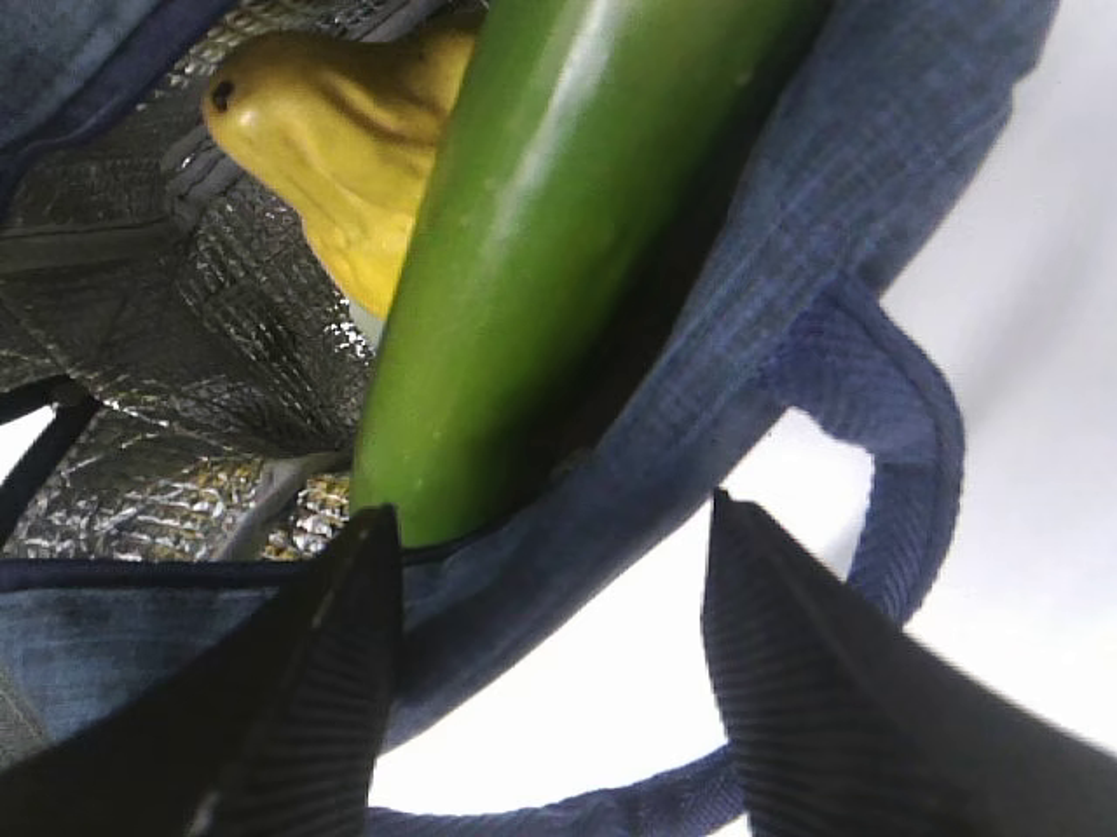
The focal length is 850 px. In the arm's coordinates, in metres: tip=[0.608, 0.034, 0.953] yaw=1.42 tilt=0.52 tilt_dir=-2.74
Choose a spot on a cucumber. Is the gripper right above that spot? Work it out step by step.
Cucumber: at (526, 262)
Where the gripper would land: (572, 552)
Gap right in the image ≈ -0.007 m
Gap up in the image ≈ 0.044 m
Image right, in the arm's axes = (cos(yaw), sin(yaw)) = (cos(1.42), sin(1.42)) = (0.150, 0.989)
Image up, in the arm's axes = (-sin(yaw), cos(yaw)) = (-0.989, 0.150)
Move = gap right * image right + gap up * image up = -0.007 * (0.150, 0.989) + 0.044 * (-0.989, 0.150) = (-0.045, 0.000) m
Target = tip + move = (0.608, 0.034) + (-0.045, 0.000) = (0.563, 0.034) m
Distance to move = sqrt((-0.045)^2 + 0.000^2) = 0.045 m
Lined up (within 0.02 m)? 0.045 >= 0.02, so no
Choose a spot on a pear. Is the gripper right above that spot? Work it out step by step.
Pear: at (358, 147)
Where the gripper would land: (572, 552)
Gap right in the image ≈ -0.042 m
Gap up in the image ≈ 0.069 m
Image right, in the arm's axes = (cos(yaw), sin(yaw)) = (cos(1.42), sin(1.42)) = (0.150, 0.989)
Image up, in the arm's axes = (-sin(yaw), cos(yaw)) = (-0.989, 0.150)
Move = gap right * image right + gap up * image up = -0.042 * (0.150, 0.989) + 0.069 * (-0.989, 0.150) = (-0.075, -0.031) m
Target = tip + move = (0.608, 0.034) + (-0.075, -0.031) = (0.533, 0.003) m
Distance to move = sqrt((-0.075)^2 + (-0.031)^2) = 0.081 m
Lined up (within 0.02 m)? 0.081 >= 0.02, so no
